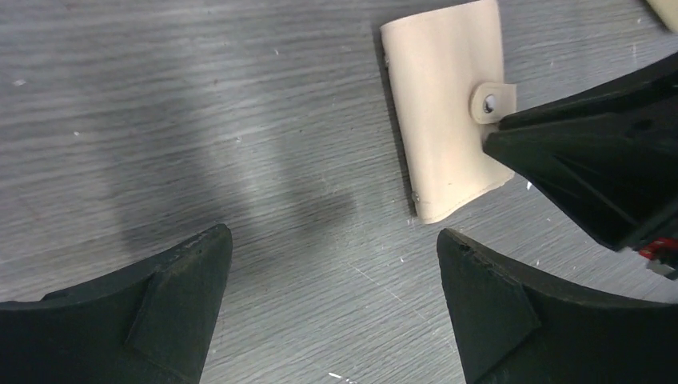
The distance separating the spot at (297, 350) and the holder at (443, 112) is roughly 14 cm.
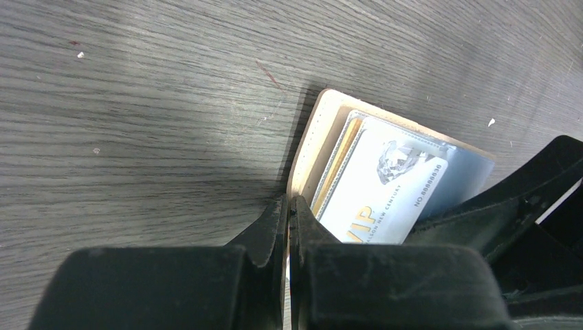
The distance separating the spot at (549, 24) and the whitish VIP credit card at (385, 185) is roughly 23 cm.
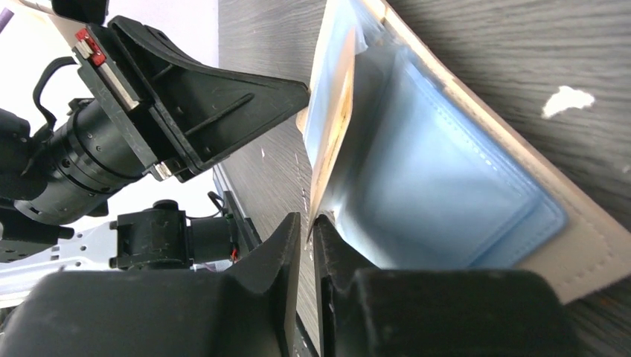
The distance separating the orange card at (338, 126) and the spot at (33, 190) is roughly 21 cm.
